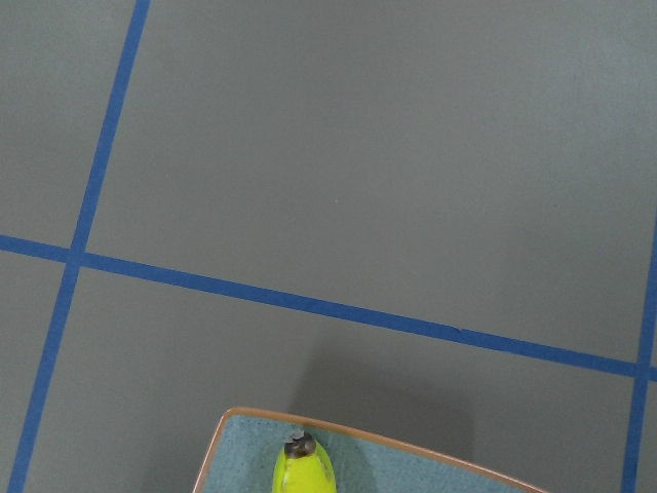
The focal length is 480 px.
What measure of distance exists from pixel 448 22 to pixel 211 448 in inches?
13.14

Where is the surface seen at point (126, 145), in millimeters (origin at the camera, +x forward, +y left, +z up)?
(341, 144, 74)

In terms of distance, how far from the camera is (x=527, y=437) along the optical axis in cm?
33.2

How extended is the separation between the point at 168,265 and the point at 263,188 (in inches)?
3.37

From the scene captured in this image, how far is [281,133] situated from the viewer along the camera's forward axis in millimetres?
346

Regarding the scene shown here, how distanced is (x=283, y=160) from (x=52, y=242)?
0.172 m

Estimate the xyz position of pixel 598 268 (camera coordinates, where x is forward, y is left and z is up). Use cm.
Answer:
(34.5, -19.6, -1.4)

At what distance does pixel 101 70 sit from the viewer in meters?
0.346

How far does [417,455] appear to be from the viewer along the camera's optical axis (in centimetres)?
26.8

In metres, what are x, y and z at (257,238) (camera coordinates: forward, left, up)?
(0.338, 0.051, 0.007)

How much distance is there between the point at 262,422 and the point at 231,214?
14.6 cm

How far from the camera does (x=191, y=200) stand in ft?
1.112

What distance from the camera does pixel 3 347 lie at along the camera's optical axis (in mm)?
326

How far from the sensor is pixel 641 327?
34.2 cm

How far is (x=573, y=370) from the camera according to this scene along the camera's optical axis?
33.7cm

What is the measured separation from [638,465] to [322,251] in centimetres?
26.8

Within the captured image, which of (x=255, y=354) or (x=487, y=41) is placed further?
(x=487, y=41)

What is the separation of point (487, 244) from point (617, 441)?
0.164 meters

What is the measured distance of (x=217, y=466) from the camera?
26.2cm

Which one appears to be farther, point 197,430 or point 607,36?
point 607,36

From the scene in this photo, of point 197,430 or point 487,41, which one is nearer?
point 197,430
